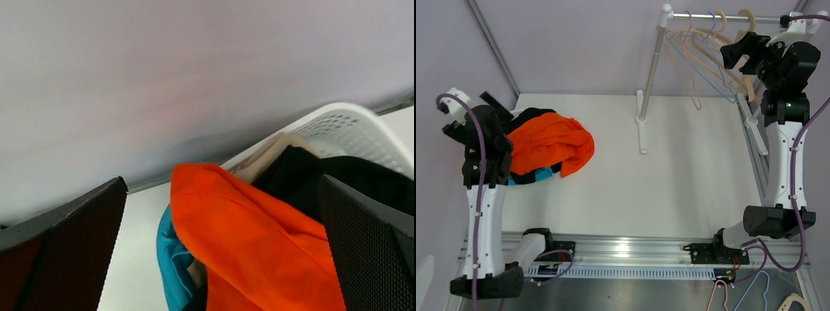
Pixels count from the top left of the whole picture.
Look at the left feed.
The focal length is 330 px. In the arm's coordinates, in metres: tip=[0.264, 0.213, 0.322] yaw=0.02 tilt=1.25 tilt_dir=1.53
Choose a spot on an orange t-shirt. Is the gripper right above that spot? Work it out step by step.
Orange t-shirt: at (264, 269)
Spot straight below the gripper: (191, 229)
Gap right in the picture ≈ 0.058 m
Gap up in the picture ≈ -0.036 m
Picture right, in the arm's axes = (cos(yaw), sin(yaw)) = (cos(0.02), sin(0.02)) = (1.000, 0.020)
Picture up, in the arm's axes = (-sin(yaw), cos(yaw)) = (-0.020, 1.000)
Move = gap right × picture right + gap up × picture up = 0.058 × (1.000, 0.020) + (-0.036) × (-0.020, 1.000) = (0.059, -0.035) m
New position = tip + move = (0.264, 0.213) + (0.059, -0.035) = (0.323, 0.178) m
Distance to move = √(0.059² + (-0.035)²) = 0.069 m
Lined up (within 0.02 m)? 0.069 ≥ 0.02, so no
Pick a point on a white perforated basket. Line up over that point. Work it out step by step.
White perforated basket: at (357, 129)
Spot straight below the gripper: (191, 229)
Gap right in the picture ≈ 0.246 m
Gap up in the picture ≈ 0.156 m
Picture right, in the arm's axes = (cos(yaw), sin(yaw)) = (cos(0.02), sin(0.02)) = (1.000, 0.020)
Picture up, in the arm's axes = (-sin(yaw), cos(yaw)) = (-0.020, 1.000)
Move = gap right × picture right + gap up × picture up = 0.246 × (1.000, 0.020) + 0.156 × (-0.020, 1.000) = (0.243, 0.161) m
New position = tip + move = (0.264, 0.213) + (0.243, 0.161) = (0.507, 0.374) m
Distance to move = √(0.243² + 0.161²) = 0.291 m
Lined up to begin with (within 0.02 m)? 0.291 ≥ 0.02, so no
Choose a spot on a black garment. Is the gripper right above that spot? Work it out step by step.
Black garment: at (379, 179)
Spot straight below the gripper: (191, 229)
Gap right in the picture ≈ 0.224 m
Gap up in the picture ≈ 0.063 m
Picture right, in the arm's axes = (cos(yaw), sin(yaw)) = (cos(0.02), sin(0.02)) = (1.000, 0.020)
Picture up, in the arm's axes = (-sin(yaw), cos(yaw)) = (-0.020, 1.000)
Move = gap right × picture right + gap up × picture up = 0.224 × (1.000, 0.020) + 0.063 × (-0.020, 1.000) = (0.223, 0.067) m
New position = tip + move = (0.264, 0.213) + (0.223, 0.067) = (0.487, 0.280) m
Distance to move = √(0.223² + 0.067²) = 0.233 m
Lined up (within 0.02 m)? 0.233 ≥ 0.02, so no
